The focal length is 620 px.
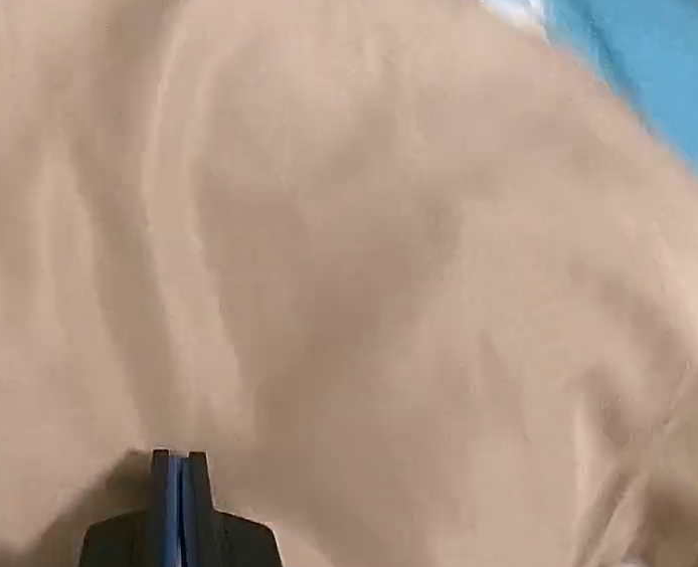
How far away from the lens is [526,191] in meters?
0.19

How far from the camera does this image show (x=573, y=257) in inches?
7.53

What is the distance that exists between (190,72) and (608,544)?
0.20 metres

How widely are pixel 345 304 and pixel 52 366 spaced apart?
72 mm

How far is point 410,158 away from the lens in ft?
0.58

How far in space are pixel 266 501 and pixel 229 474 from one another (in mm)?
10

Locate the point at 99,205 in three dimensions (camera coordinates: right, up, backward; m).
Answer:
(-0.056, 0.018, -0.130)

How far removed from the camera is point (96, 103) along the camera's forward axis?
0.455 ft

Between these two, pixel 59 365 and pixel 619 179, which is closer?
pixel 59 365

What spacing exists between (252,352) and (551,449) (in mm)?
98

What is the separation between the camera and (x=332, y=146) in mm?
166

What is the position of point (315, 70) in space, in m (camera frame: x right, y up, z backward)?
(-0.007, 0.062, -0.174)

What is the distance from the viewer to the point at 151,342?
4.88 inches

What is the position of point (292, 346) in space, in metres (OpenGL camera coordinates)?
(-0.013, -0.014, -0.142)

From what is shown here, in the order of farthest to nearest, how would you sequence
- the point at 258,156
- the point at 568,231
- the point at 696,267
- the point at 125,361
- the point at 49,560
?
the point at 696,267 → the point at 568,231 → the point at 258,156 → the point at 125,361 → the point at 49,560

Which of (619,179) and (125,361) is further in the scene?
(619,179)

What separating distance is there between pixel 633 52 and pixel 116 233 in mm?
514

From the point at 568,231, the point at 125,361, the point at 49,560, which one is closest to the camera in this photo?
the point at 49,560

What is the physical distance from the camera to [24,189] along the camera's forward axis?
0.404 ft

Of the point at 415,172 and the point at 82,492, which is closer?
the point at 82,492

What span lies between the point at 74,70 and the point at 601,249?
17.1cm

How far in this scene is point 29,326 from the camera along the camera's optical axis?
0.11m

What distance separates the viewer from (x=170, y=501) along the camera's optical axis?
0.309ft
